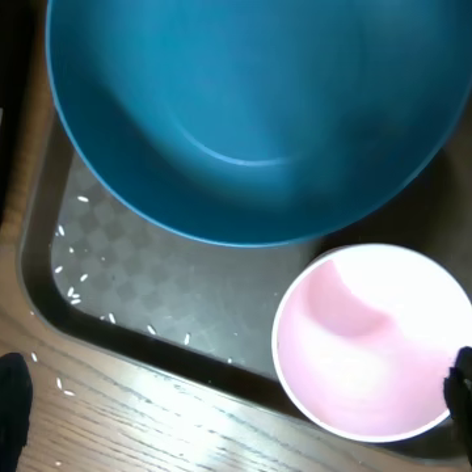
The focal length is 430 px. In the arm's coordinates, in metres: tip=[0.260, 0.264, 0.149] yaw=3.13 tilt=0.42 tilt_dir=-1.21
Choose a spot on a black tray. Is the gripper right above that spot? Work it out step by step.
Black tray: pixel (178, 286)
Spot straight below the gripper: (276, 284)
Error right in the image ≈ -0.059 m
Error up in the image ≈ -0.003 m
Image right, in the arm's axes = (cos(yaw), sin(yaw)) = (cos(3.13), sin(3.13)) = (-1.000, 0.012)
Image up, in the arm's axes = (-sin(yaw), cos(yaw)) = (-0.012, -1.000)
Move = error right * image right + error up * image up = -0.059 * (-1.000, 0.012) + (-0.003) * (-0.012, -1.000) = (0.059, 0.002) m
Goal = tip + move = (0.260, 0.264) + (0.059, 0.002) = (0.319, 0.266) m
Length of the move = sqrt(0.059^2 + 0.002^2) = 0.059 m
Lined up (within 0.02 m)? 0.059 >= 0.02, so no
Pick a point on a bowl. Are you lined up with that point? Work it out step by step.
Bowl: pixel (257, 112)
Spot straight below the gripper: (276, 284)
Error right in the image ≈ -0.011 m
Error up in the image ≈ 0.100 m
Image right, in the arm's axes = (cos(yaw), sin(yaw)) = (cos(3.13), sin(3.13)) = (-1.000, 0.012)
Image up, in the arm's axes = (-sin(yaw), cos(yaw)) = (-0.012, -1.000)
Move = error right * image right + error up * image up = -0.011 * (-1.000, 0.012) + 0.100 * (-0.012, -1.000) = (0.010, -0.100) m
Goal = tip + move = (0.260, 0.264) + (0.010, -0.100) = (0.270, 0.164) m
Length of the move = sqrt(0.010^2 + (-0.100)^2) = 0.100 m
Lined up (within 0.02 m)? 0.100 >= 0.02, so no
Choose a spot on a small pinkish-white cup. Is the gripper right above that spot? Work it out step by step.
Small pinkish-white cup: pixel (376, 321)
Spot straight below the gripper: (276, 284)
Error right in the image ≈ 0.057 m
Error up in the image ≈ -0.018 m
Image right, in the arm's axes = (cos(yaw), sin(yaw)) = (cos(3.13), sin(3.13)) = (-1.000, 0.012)
Image up, in the arm's axes = (-sin(yaw), cos(yaw)) = (-0.012, -1.000)
Move = error right * image right + error up * image up = 0.057 * (-1.000, 0.012) + (-0.018) * (-0.012, -1.000) = (-0.057, 0.019) m
Goal = tip + move = (0.260, 0.264) + (-0.057, 0.019) = (0.203, 0.283) m
Length of the move = sqrt((-0.057)^2 + 0.019^2) = 0.060 m
Lined up (within 0.02 m)? 0.060 >= 0.02, so no
